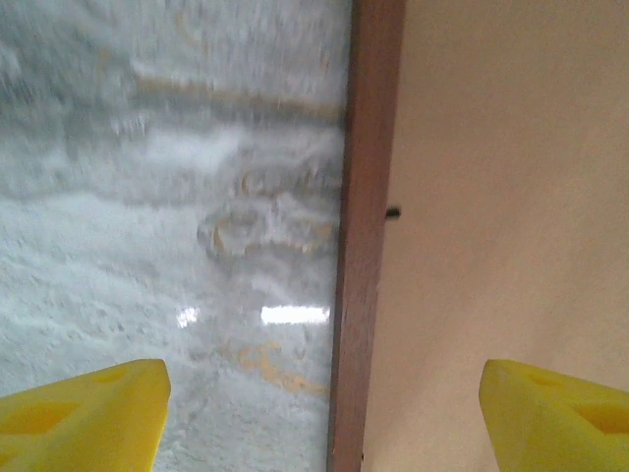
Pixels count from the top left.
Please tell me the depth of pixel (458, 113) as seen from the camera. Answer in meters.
Approx. 0.152 meters
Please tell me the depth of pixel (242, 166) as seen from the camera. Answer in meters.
Approx. 0.151 meters
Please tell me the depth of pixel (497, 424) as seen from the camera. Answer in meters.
Approx. 0.085 meters
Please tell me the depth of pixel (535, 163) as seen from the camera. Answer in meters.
Approx. 0.163 meters
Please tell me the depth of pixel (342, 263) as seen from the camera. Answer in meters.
Approx. 0.161 meters
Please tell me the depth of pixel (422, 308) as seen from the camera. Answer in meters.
Approx. 0.182 meters
